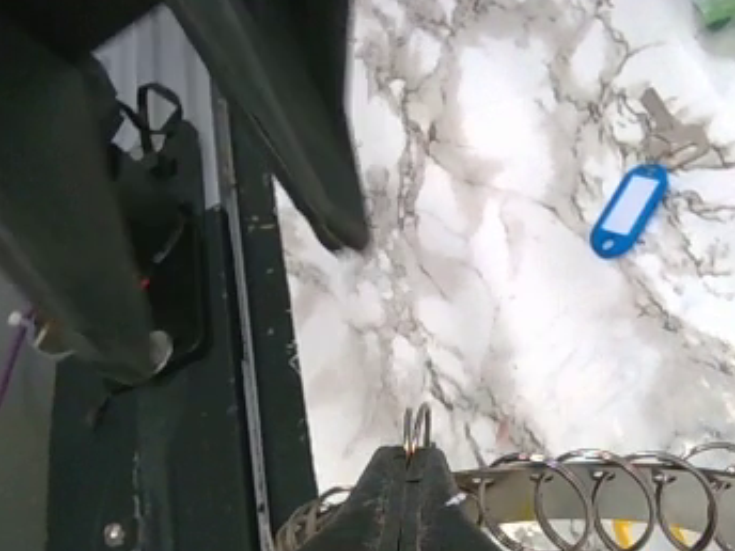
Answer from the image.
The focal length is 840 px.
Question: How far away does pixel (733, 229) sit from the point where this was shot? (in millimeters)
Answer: Around 339 millimeters.

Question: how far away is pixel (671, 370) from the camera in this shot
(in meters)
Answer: Estimated at 0.319 meters.

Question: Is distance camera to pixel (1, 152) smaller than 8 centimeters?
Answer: No.

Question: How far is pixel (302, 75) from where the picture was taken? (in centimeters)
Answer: Somewhere near 12.9 centimeters.

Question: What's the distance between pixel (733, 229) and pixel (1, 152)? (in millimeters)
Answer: Around 291 millimeters, point to point.

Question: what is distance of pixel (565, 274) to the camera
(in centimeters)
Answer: About 37.1 centimeters.

